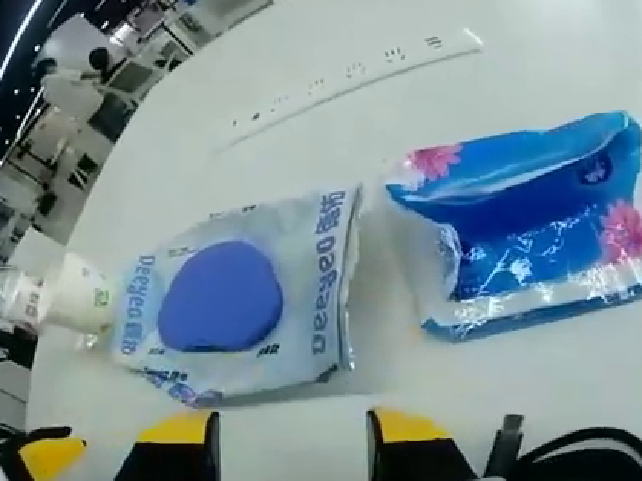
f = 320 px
is the wipes located at 232,305 further away than 110mm from cam yes
What's the distance from my viewpoint to the blue tissue pack located at 538,224? 124mm
Measure the point at 327,114 to the wipes located at 232,305, straight line. 181mm
Which sits in front relative to the camera, the point at 169,429 or the point at 209,138? the point at 169,429
which is deeper the point at 503,471 or the point at 241,85 the point at 241,85
Find the distance between the point at 336,196 and the camera. 173mm
